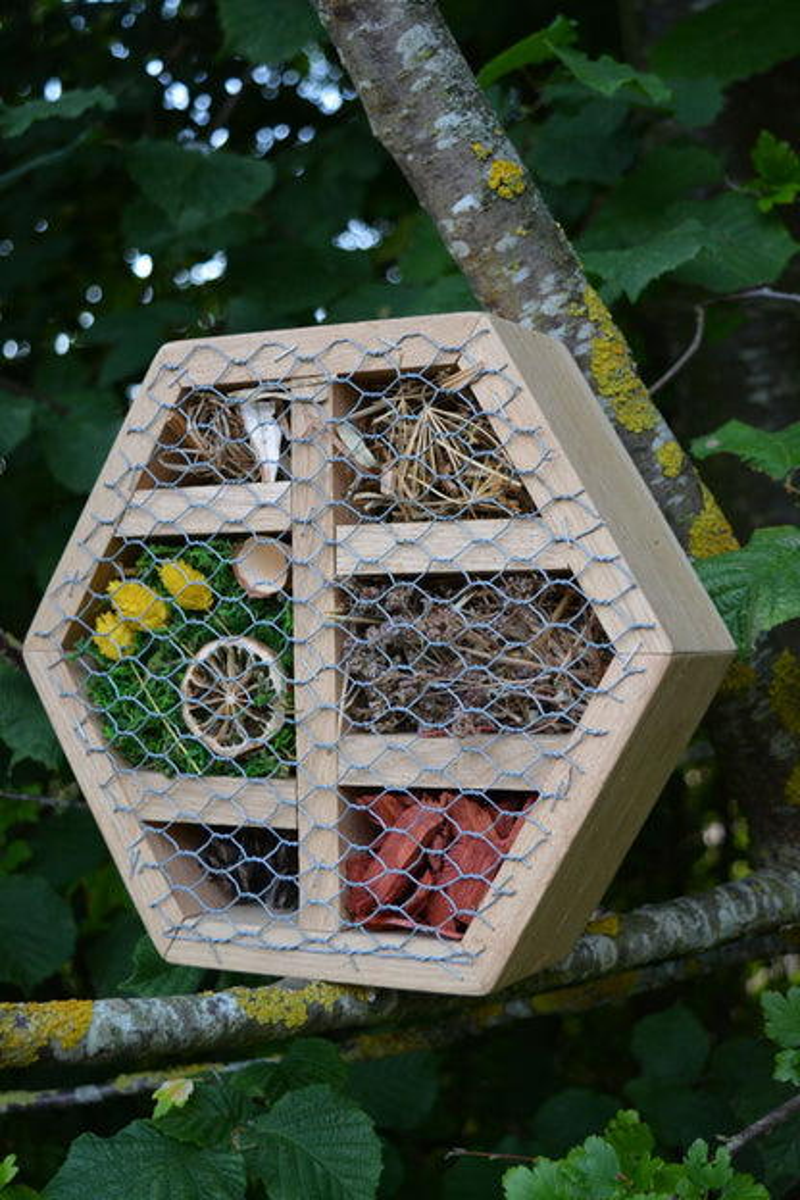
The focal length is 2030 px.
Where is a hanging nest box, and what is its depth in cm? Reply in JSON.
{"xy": [372, 654], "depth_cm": 89.9}
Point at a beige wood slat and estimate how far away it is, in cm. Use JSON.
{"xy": [318, 656], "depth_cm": 90.2}
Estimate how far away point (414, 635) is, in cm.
88.9
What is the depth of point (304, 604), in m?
0.90
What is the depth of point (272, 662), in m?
0.91
